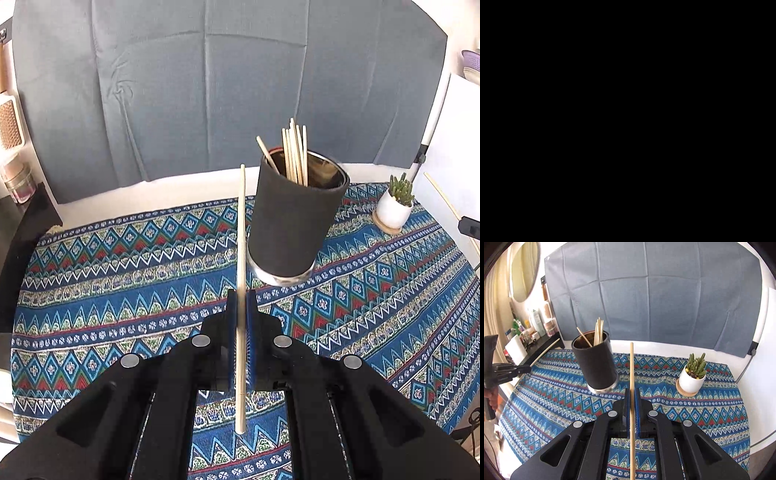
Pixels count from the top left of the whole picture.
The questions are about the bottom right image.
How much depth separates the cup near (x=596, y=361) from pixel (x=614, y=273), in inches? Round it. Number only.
3

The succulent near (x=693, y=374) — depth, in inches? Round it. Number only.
11

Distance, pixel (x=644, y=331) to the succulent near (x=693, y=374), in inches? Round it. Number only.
12

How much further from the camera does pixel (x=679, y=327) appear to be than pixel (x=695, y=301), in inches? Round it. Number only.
4

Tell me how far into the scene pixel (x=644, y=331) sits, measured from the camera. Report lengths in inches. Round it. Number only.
20

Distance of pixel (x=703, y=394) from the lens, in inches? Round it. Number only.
12

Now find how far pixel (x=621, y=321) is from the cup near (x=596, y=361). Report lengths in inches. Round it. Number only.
12

